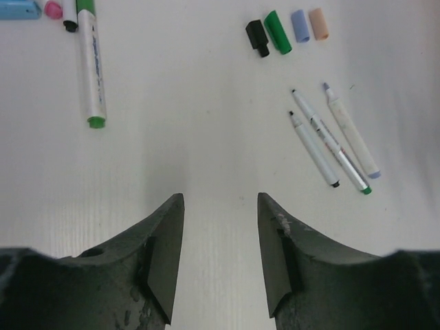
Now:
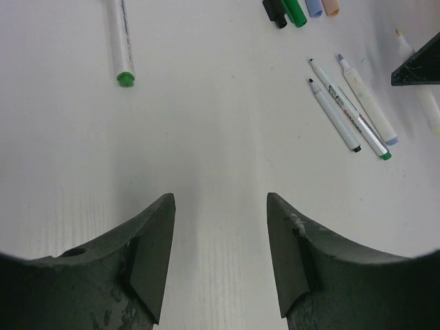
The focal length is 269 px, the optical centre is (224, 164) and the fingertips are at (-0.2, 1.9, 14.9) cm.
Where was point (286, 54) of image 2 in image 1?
[267, 85]
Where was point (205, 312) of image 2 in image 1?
out of view
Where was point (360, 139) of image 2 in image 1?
[340, 174]
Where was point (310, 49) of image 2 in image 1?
[295, 78]
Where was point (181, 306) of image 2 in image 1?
out of view
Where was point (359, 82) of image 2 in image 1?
[344, 114]
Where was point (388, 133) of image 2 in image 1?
[371, 167]
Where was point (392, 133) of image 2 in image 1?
[374, 166]
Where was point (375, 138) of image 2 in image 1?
[355, 173]
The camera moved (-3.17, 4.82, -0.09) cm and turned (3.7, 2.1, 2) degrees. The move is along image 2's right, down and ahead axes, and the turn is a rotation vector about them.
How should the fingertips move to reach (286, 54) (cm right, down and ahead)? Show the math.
In image 1: (267, 85)
Lens distortion: small
Without the rotation = (267, 85) rotated by (-3.7, -2.1, -2) degrees = (254, 103)
Parallax in y = 103 - 54 = 49 px
Pixels from centre = 103 - 164 = -61 px
Depth = (focal length * move down - pixels from centre * move ahead) / parallax = (269 * 4.82 - (-61) * (-0.09)) / 49 = (1296.58 - 5.49) / 49 = 1291.09 / 49 = 26.3 cm
Right of the camera = (x - centre x) * depth / focal length = (286 - 224) * 26.3 / 269 = 6.1 cm
Down from the camera = (y - centre y) * depth / focal length = (54 - 164) * 26.3 / 269 = -10.8 cm
From the fingertips = (right, down, depth) - fingertips = (6.1, -10.8, 26.3) - (-0.2, 1.9, 14.9) = (6.3, -12.7, 11.4) cm
Between the fingers? no
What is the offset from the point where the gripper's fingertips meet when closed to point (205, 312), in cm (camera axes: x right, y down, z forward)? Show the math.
In image 1: out of view, so can't triangulate
Estimated depth: about 19.4 cm
Right of the camera = (x - centre x) * depth / focal length = (205 - 224) * 19.4 / 269 = -1.4 cm
Down from the camera = (y - centre y) * depth / focal length = (312 - 164) * 19.4 / 269 = 10.7 cm
From the fingertips = (right, down, depth) - fingertips = (-1.4, 10.7, 19.4) - (-0.2, 1.9, 14.9) = (-1.2, 8.8, 4.5) cm
Between the fingers? no
